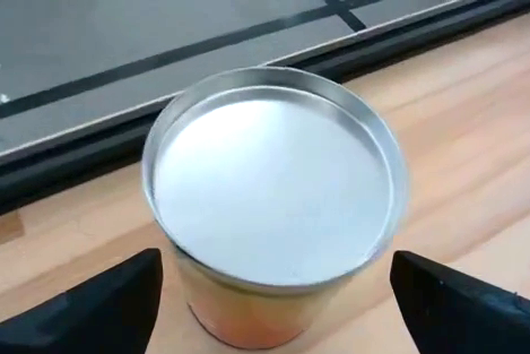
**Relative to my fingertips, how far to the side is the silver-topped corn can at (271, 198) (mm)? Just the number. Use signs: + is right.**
-5

